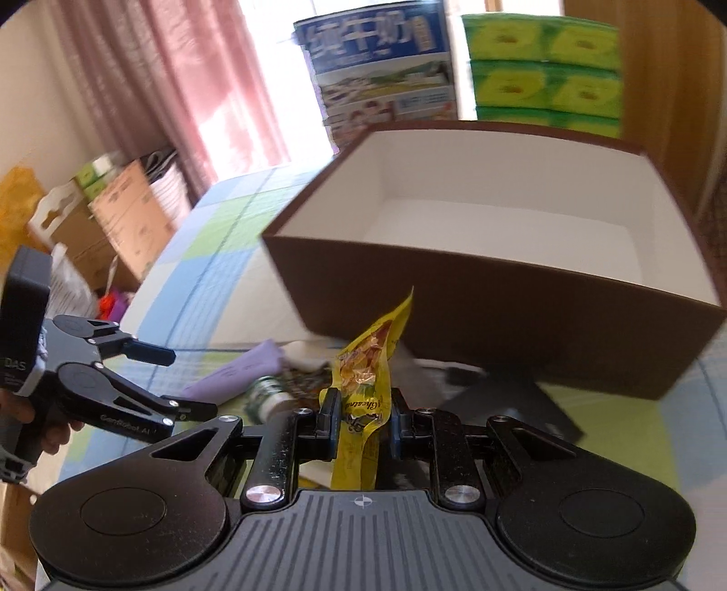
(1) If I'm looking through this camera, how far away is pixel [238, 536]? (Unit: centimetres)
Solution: 4.4
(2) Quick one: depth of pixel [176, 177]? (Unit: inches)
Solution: 51.7
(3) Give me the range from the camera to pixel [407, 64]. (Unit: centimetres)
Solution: 40.3
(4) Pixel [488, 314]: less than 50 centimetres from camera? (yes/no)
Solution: Yes
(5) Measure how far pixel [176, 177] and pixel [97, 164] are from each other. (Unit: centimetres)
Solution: 41.5
